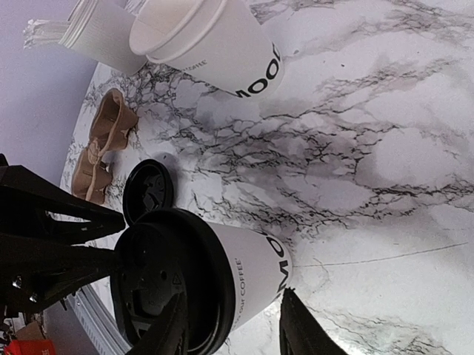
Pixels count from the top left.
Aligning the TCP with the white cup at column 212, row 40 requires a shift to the left.
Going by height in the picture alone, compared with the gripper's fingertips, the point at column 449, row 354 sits lower.
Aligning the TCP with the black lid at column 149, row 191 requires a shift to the left.
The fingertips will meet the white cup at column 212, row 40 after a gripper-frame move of 1 centimeter left, 10 centimeters up and 12 centimeters forward.
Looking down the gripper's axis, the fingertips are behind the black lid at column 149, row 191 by 22 centimeters.
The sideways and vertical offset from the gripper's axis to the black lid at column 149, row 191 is 11 centimeters left and 7 centimeters down.
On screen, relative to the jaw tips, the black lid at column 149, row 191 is higher.
